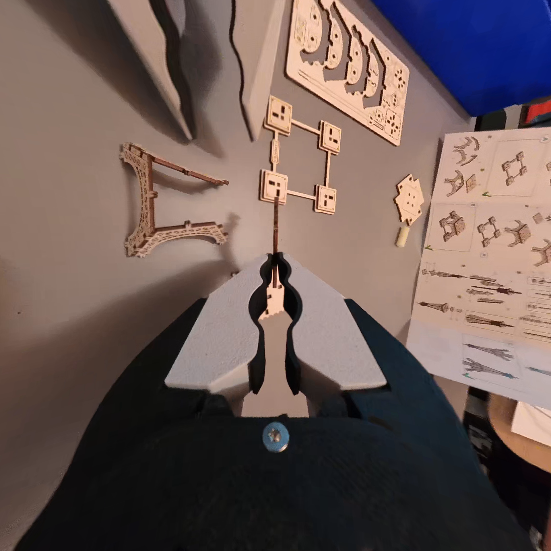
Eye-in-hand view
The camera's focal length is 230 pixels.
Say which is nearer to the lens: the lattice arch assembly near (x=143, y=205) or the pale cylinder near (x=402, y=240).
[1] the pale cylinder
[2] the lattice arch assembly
2
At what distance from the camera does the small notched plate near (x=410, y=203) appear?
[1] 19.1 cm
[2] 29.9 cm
2
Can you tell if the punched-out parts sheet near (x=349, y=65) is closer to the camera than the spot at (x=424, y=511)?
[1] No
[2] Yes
1
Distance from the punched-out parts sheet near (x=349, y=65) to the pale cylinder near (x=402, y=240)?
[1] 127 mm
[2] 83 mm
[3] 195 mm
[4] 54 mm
3
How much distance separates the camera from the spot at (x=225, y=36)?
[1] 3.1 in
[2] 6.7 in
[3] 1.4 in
2
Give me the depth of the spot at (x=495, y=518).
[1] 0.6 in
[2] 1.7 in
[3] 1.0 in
2
